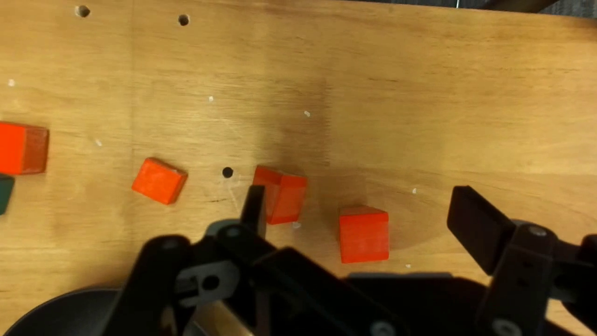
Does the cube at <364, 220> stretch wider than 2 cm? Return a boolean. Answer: true
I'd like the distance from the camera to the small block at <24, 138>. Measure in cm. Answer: 25.9 cm
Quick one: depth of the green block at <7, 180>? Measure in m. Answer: 0.277 m
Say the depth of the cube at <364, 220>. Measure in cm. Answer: 27.2 cm
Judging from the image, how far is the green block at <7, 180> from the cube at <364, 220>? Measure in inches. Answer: 11.4 in
